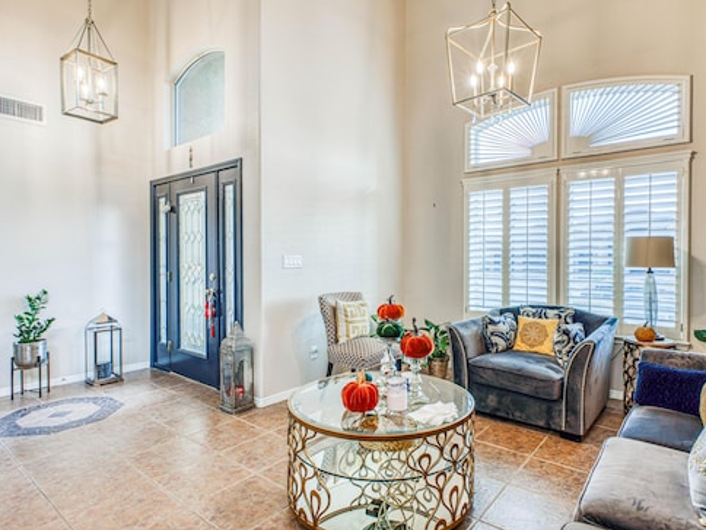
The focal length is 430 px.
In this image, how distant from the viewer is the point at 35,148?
4705 mm

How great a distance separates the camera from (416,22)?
5504 mm

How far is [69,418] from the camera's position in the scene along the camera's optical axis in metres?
3.86

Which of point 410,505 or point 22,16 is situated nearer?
point 410,505

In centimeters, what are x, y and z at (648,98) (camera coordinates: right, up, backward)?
(273, 154, -380)

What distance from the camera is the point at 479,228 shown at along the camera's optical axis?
4.89 meters

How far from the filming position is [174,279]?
17.0 ft

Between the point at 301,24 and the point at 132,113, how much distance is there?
2418 mm

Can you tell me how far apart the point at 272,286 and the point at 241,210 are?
0.78m

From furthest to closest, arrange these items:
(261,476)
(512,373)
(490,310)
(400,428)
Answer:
(490,310)
(512,373)
(261,476)
(400,428)

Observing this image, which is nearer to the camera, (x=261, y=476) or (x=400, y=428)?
(x=400, y=428)

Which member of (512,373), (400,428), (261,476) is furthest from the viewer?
(512,373)

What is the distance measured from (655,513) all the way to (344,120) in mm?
4373

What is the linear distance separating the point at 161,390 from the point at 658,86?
565cm

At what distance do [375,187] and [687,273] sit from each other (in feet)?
10.9

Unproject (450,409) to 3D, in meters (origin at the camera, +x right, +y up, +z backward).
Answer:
(0.55, -0.81, -2.36)

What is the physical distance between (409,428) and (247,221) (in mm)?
2688

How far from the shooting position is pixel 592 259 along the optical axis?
4.05 m

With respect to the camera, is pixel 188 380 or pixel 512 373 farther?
pixel 188 380

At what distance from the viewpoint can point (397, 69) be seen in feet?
18.1

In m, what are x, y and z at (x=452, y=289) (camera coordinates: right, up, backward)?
(1.23, -0.30, -5.15)

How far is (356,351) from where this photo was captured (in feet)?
13.3

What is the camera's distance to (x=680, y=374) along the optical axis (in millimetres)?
2423
